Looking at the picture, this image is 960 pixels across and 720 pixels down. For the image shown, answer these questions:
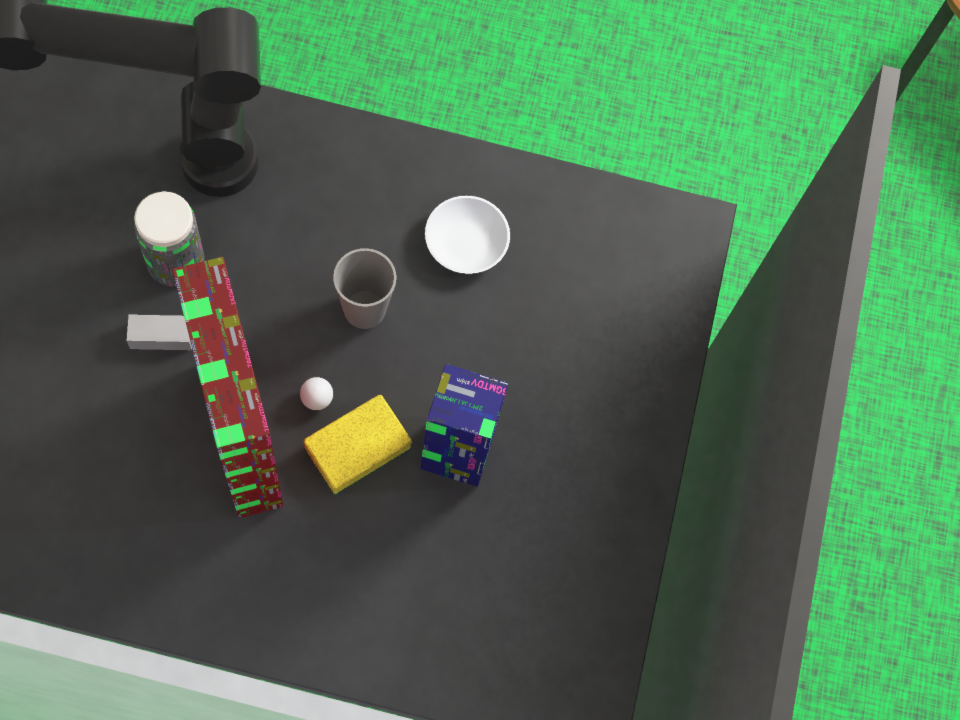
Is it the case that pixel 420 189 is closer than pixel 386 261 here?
No

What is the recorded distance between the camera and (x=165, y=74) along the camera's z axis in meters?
2.02

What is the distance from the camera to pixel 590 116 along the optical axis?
312.2 centimetres

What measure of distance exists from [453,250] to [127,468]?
1.597ft

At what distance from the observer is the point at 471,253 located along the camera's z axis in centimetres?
196.1

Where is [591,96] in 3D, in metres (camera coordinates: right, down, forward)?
(0.227, -0.537, 3.138)

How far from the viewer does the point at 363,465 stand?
1826 millimetres

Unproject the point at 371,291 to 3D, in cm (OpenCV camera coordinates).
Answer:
(-13.6, -8.6, 193.1)

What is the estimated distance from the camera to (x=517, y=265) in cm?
196.4

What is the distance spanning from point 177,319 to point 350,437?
259 mm

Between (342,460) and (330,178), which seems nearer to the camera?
(342,460)

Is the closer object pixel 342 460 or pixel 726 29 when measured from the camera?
pixel 342 460

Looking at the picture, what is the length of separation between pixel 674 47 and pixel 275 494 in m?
1.75

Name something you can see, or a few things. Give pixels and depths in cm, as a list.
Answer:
- cup (364,286): 192.2 cm
- box (229,386): 157.0 cm

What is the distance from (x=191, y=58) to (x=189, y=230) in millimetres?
206

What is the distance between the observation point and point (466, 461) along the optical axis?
69.98 inches

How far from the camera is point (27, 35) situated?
178.5 centimetres

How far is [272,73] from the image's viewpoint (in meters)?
3.10
